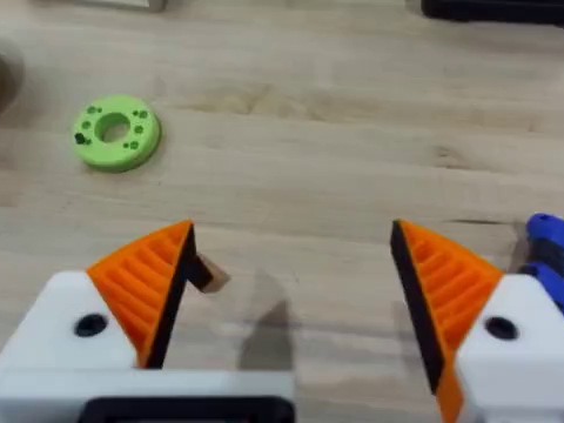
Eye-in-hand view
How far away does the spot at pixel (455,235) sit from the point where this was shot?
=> 42.2 cm
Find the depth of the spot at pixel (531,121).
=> 46.6 cm
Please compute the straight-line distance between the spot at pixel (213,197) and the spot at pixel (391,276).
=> 19.4 cm
